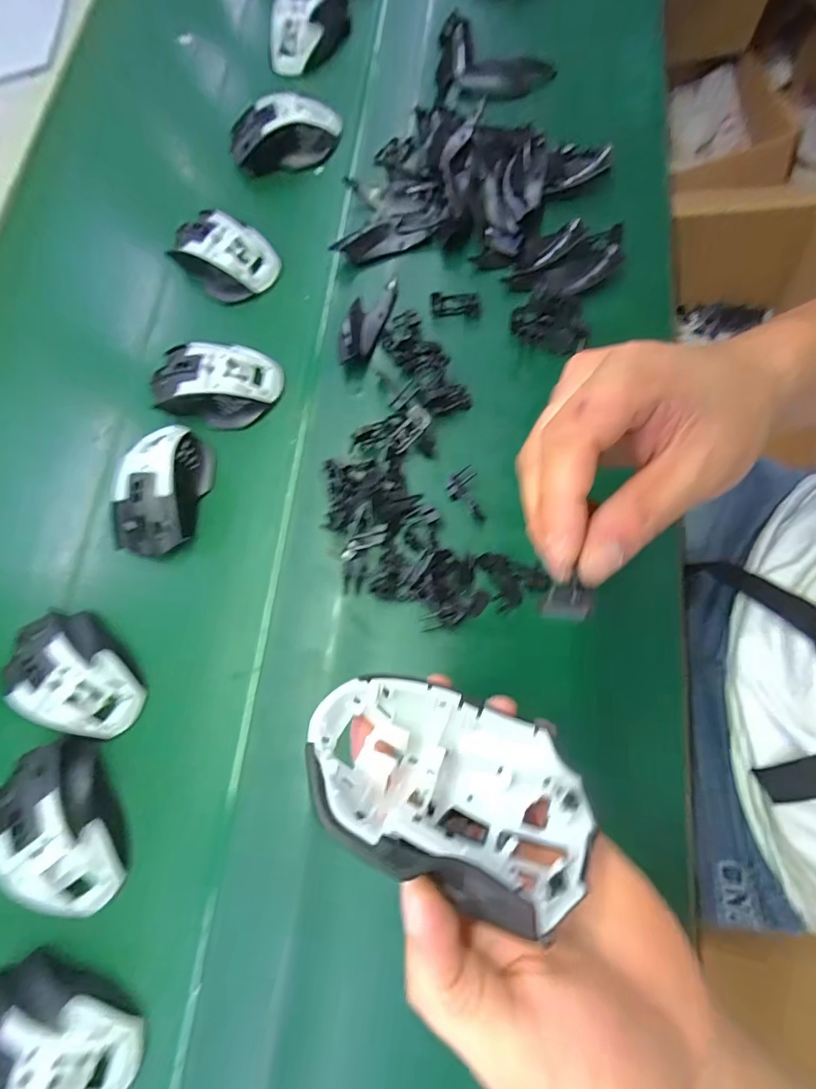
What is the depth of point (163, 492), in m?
0.361
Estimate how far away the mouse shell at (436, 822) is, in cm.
18.7
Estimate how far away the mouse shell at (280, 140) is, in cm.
47.0
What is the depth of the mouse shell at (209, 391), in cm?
40.0
